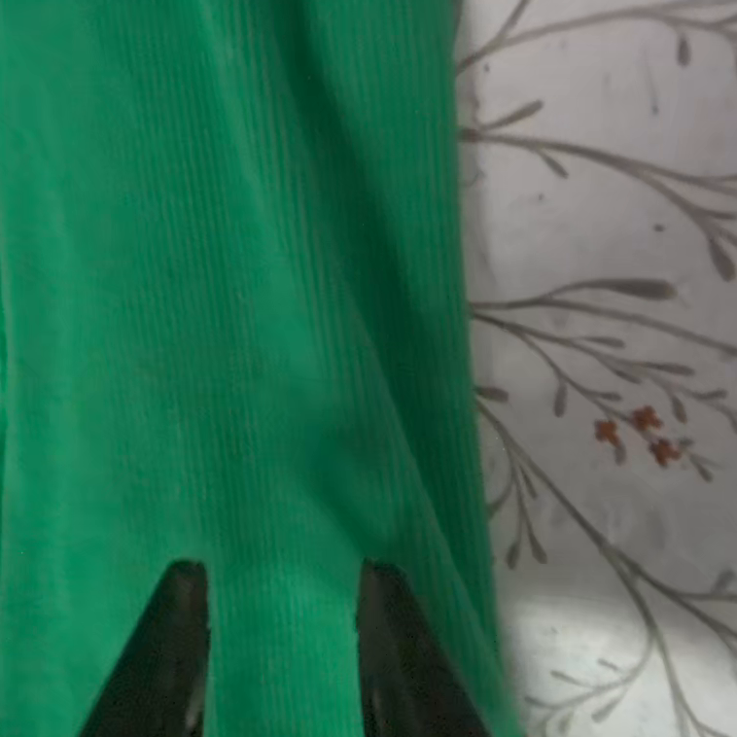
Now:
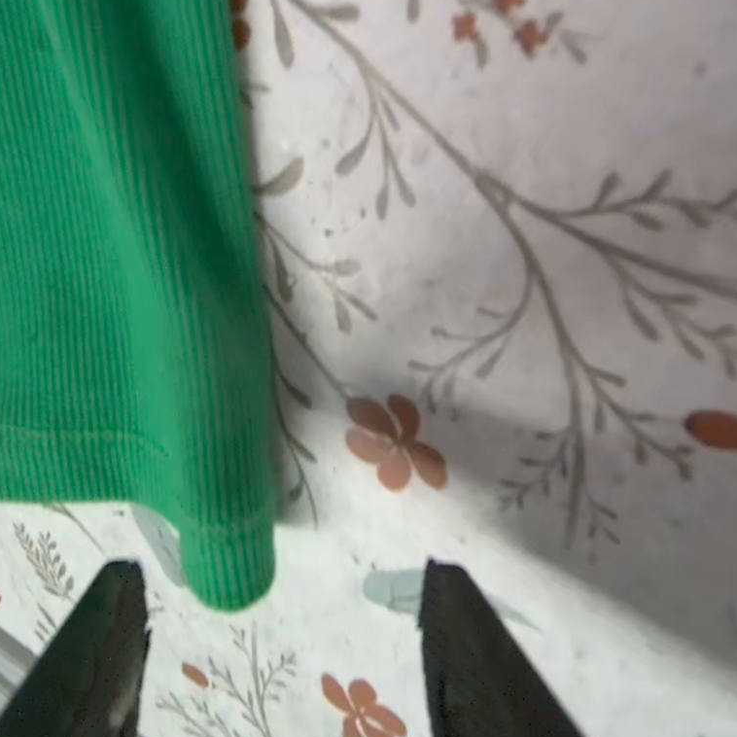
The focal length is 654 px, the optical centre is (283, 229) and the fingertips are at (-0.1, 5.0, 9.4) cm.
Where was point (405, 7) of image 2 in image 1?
[552, 403]
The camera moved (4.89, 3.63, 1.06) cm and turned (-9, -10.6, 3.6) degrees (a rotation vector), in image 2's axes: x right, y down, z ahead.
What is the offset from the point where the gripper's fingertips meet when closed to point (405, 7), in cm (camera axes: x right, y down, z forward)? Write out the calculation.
Same point in image 1: (552, 403)
Lens distortion: small
Corrected for the turn = (552, 403) rotated by (9, 10.6, -3.6) degrees = (705, 286)
Parallax in x = 705 − 405 = 300 px
Pixels from centre = 705 − 283 = 422 px
Depth = (focal length × move right − pixels from centre × move ahead) / parallax = (654 × 4.89 − 422 × 1.06) / 300 = (3198.06 − 447.32) / 300 = 2750.74 / 300 = 9.2 cm
Right of the camera ≈ 1.7 cm
Down from the camera ≈ -2.9 cm
From the fingertips = (right, down, depth) − fingertips = (1.7, -2.9, 9.2) − (-0.1, 5.0, 9.4) = (1.8, -7.9, -0.2) cm
Between the fingers? no
